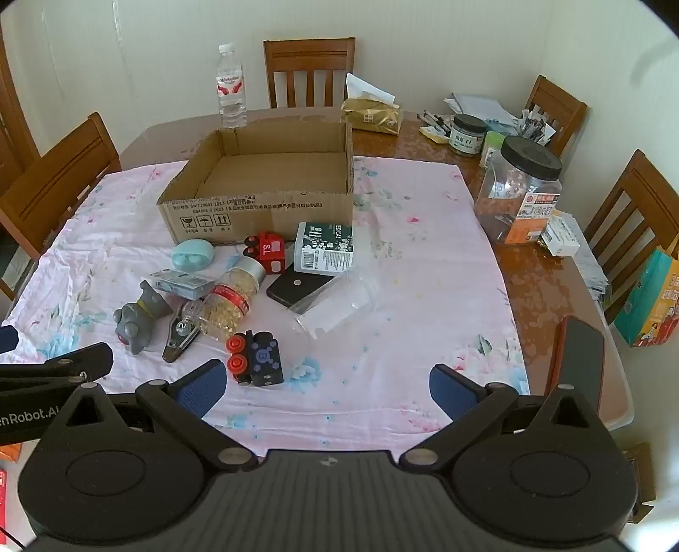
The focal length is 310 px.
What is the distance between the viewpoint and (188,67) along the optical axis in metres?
1.10

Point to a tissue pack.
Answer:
(374, 113)

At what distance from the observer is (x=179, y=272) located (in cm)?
36.8

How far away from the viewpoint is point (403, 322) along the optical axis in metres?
0.34

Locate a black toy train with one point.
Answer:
(259, 357)

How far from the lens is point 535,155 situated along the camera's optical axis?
32.7 centimetres

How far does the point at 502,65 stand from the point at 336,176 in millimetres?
1339

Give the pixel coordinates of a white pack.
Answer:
(325, 249)

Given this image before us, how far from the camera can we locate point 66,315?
33.4cm

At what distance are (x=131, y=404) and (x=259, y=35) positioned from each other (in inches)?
59.42

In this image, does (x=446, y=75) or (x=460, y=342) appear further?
(x=446, y=75)

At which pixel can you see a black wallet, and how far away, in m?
[297, 289], 0.357 m

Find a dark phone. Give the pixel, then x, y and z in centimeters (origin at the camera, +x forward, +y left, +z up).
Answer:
[577,357], at (28.8, -30.0, -7.9)

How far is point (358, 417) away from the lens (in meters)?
0.28

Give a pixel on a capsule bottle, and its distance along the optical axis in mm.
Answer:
(229, 302), 307 mm

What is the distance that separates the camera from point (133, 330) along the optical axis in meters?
0.29

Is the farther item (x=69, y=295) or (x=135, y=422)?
(x=69, y=295)

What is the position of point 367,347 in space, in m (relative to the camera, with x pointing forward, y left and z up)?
(0.319, -0.040, -0.057)

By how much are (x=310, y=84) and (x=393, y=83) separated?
0.38m

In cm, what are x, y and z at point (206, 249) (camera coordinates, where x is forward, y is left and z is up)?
(38.5, 15.8, 5.5)

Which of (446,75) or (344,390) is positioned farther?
(446,75)

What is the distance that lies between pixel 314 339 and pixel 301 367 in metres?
0.04

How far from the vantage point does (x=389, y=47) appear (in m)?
1.07
